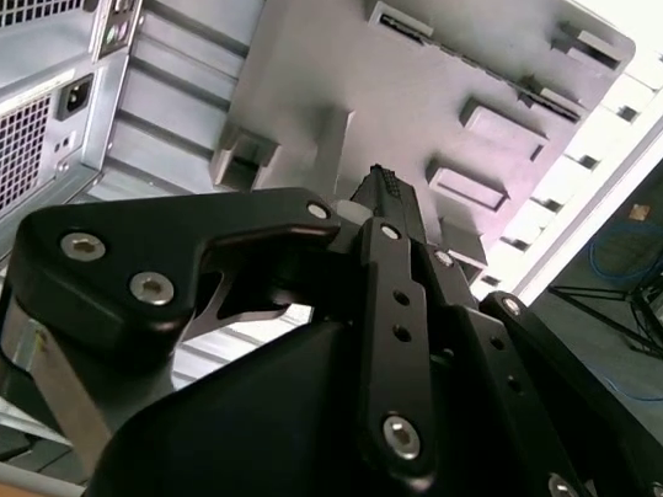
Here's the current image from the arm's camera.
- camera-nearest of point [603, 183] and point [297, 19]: point [297, 19]
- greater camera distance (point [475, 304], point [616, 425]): point [475, 304]
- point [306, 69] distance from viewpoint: 307 mm
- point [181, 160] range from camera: 357 mm
